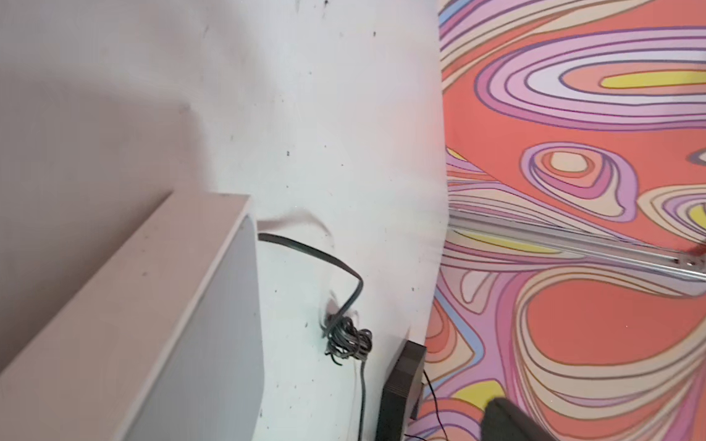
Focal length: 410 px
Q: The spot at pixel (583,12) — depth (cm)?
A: around 46 centimetres
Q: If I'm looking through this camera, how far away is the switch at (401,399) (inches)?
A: around 19 inches
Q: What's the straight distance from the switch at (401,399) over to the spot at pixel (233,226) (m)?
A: around 0.44 metres
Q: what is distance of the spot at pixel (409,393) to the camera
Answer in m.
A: around 0.50 metres
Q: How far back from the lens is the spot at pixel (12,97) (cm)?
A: around 6 centimetres
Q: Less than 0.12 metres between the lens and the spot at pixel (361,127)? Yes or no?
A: no
